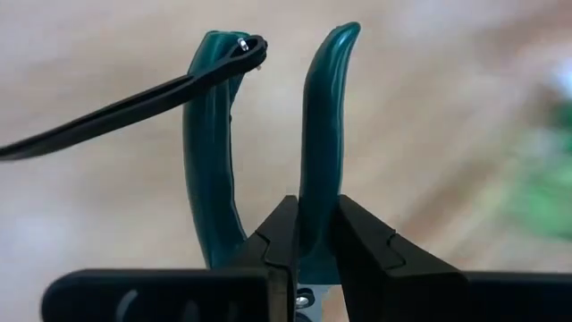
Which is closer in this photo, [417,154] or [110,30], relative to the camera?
[110,30]

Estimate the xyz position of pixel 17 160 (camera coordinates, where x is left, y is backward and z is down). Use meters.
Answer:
(0.109, -0.115, -0.001)

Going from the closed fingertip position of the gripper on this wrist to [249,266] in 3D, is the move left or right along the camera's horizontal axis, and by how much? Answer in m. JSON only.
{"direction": "left", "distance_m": 0.018}

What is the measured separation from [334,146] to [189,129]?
0.042 m

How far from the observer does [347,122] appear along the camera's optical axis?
0.176 m

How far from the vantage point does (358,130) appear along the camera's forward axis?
0.181m

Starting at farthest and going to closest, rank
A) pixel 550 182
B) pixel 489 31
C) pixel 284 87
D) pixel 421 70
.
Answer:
pixel 550 182 → pixel 489 31 → pixel 421 70 → pixel 284 87

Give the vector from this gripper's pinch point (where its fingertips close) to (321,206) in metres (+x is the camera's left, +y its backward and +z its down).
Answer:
(0.000, 0.020, -0.006)

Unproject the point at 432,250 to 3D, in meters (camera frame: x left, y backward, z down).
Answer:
(-0.115, -0.230, 0.070)

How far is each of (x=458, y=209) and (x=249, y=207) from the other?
177mm

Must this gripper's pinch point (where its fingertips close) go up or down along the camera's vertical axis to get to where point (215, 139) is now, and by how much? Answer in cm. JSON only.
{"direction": "up", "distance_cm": 2.6}

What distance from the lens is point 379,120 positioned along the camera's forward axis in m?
0.186

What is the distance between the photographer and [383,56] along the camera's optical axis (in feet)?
0.588

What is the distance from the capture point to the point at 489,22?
0.213 m

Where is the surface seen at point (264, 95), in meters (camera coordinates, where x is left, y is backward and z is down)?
(0.012, -0.152, -0.036)

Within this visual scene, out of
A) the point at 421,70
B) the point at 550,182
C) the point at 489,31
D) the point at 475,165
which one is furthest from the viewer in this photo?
the point at 550,182

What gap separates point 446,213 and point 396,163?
2.86 inches

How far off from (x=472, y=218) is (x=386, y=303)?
9.14 inches

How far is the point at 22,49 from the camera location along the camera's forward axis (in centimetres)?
11.0

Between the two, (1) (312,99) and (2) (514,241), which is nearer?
(1) (312,99)

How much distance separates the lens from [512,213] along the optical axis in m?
0.269

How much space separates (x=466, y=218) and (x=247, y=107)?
20.7 cm

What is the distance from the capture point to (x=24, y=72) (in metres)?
0.112

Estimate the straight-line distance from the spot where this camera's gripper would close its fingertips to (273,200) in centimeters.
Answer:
5.9

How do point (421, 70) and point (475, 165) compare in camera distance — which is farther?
point (475, 165)

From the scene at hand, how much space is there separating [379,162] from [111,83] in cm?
15.6

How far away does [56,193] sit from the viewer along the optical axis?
12.2cm
